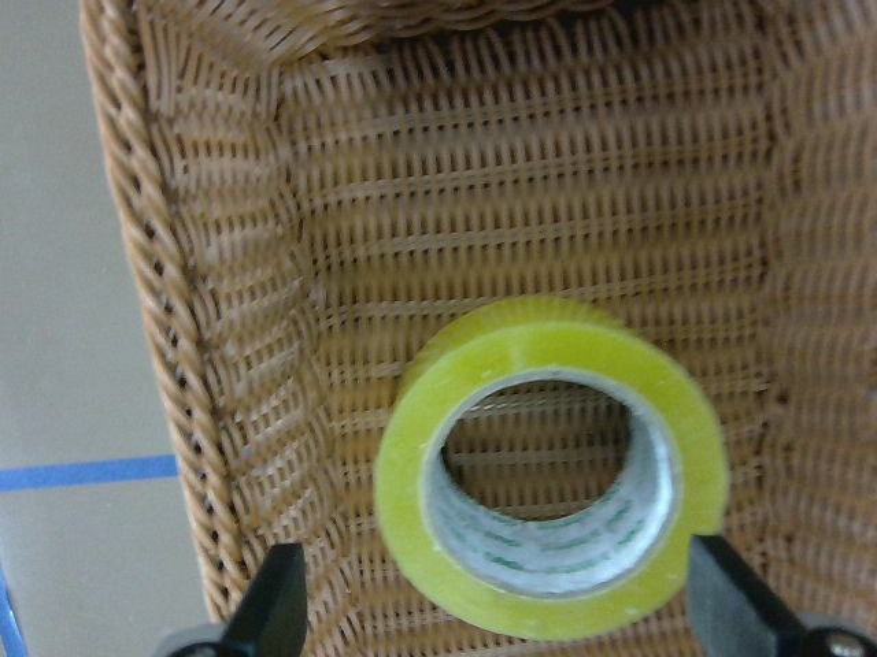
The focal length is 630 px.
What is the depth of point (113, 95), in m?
0.159
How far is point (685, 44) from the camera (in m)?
0.211
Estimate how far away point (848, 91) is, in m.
0.192
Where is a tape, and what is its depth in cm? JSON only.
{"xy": [577, 575], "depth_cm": 21.2}
